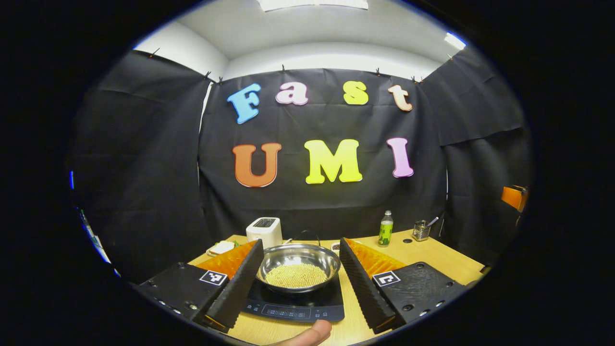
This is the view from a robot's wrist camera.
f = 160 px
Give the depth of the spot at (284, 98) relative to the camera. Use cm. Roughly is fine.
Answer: 101
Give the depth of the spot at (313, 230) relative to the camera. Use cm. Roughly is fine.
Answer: 88
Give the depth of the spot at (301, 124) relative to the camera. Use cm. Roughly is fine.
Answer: 98
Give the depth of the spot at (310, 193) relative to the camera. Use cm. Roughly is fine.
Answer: 91
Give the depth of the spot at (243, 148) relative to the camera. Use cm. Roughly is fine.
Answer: 97
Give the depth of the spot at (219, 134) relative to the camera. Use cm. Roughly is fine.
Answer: 98
